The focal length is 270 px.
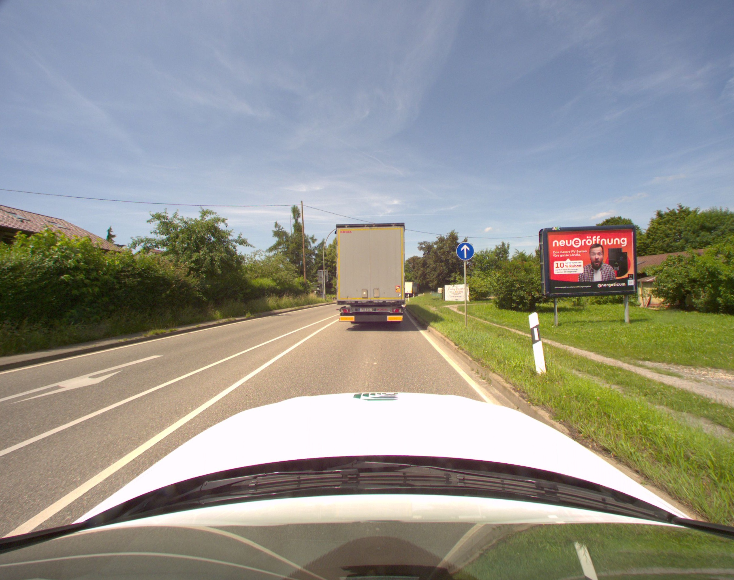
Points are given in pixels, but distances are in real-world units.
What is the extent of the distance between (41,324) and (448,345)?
11442 mm

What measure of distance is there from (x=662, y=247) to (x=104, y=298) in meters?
55.4

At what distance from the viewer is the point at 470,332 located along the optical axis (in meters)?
7.55

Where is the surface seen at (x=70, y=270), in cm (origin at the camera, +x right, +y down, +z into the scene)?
(-913, -54, 831)

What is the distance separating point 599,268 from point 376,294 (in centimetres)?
929

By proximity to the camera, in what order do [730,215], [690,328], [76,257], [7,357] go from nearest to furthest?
1. [7,357]
2. [76,257]
3. [690,328]
4. [730,215]

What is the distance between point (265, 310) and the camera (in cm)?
1949

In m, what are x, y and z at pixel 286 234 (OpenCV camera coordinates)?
(-12.30, -7.54, 39.26)

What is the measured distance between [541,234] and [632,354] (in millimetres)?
5976

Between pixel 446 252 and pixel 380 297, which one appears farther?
pixel 446 252

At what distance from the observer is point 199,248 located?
15348 millimetres

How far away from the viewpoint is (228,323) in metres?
13.1

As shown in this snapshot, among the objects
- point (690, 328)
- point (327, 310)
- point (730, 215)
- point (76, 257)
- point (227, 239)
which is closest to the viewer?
point (76, 257)

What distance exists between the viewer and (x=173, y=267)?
12.5 m

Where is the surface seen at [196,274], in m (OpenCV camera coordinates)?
(-9.44, -0.73, 14.73)

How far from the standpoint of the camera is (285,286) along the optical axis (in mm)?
26169

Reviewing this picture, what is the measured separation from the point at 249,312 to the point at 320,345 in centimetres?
1165

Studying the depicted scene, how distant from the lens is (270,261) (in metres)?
27.8

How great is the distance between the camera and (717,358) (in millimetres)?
6518

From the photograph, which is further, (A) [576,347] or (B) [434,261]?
(B) [434,261]

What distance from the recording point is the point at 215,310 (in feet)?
50.0

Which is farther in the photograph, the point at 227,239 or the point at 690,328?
the point at 227,239

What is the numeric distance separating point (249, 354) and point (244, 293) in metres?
13.4
